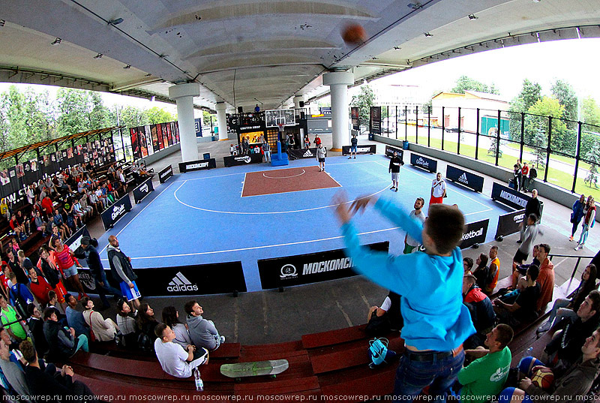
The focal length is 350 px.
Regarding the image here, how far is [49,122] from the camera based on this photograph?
58.7 metres

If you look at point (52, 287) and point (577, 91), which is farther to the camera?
point (577, 91)

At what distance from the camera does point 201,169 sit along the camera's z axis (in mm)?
30938

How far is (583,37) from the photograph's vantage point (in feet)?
56.9

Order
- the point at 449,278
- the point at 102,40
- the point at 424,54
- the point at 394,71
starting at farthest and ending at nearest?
1. the point at 394,71
2. the point at 424,54
3. the point at 102,40
4. the point at 449,278

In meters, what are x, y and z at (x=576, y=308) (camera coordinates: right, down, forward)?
(4.42, 1.70, 5.55)

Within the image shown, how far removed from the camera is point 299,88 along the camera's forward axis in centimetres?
5475

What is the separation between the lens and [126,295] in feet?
29.3

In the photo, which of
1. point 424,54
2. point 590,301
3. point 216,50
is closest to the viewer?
point 590,301

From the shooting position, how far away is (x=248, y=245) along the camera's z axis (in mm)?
13500

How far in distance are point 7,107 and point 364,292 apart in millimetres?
67160

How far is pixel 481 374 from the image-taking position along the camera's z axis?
12.4ft

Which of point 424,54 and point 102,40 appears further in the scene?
point 424,54

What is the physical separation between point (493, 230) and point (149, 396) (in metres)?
13.2

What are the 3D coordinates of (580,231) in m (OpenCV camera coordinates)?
(10.53, 1.12, 13.02)

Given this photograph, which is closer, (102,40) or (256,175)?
(102,40)

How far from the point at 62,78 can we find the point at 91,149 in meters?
6.18

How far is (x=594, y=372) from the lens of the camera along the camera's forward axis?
371 centimetres

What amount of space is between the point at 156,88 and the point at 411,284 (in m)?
46.2

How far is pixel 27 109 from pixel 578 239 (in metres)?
71.6

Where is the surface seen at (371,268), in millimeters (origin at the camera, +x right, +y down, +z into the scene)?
(477, 445, 2312)

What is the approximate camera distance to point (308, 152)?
107ft

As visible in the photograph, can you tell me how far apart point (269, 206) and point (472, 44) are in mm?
19345
